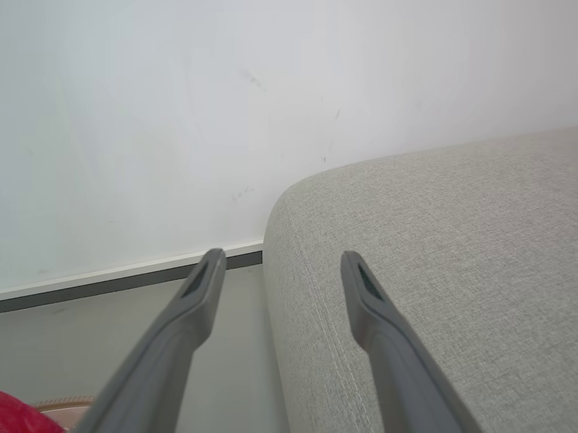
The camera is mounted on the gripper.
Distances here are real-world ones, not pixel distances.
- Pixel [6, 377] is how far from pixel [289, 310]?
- About 0.671 meters.
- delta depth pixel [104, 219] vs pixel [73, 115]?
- About 0.107 meters.
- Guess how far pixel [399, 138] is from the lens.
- About 0.660 meters.
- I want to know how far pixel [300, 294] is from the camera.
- About 0.260 meters.
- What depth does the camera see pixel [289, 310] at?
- About 0.268 meters.
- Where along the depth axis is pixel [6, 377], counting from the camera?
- About 0.531 meters.
